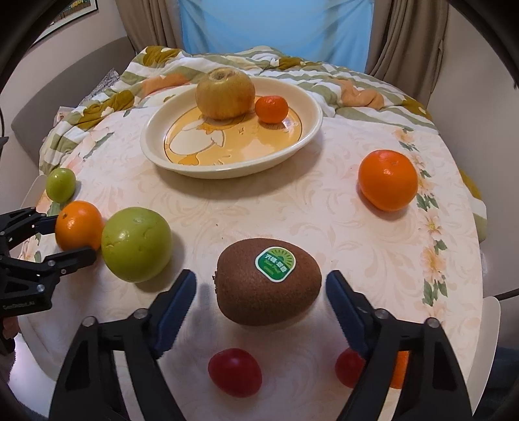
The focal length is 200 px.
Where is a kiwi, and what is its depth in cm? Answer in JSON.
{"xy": [262, 287], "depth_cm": 9.5}
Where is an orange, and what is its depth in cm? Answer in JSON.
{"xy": [388, 177], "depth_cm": 13.4}
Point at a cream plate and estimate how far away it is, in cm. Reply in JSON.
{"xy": [191, 145], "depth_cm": 20.1}
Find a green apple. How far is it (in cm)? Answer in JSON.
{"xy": [136, 240], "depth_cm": 10.5}
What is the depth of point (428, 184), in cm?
17.5
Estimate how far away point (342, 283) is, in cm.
9.4
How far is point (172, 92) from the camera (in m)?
0.590
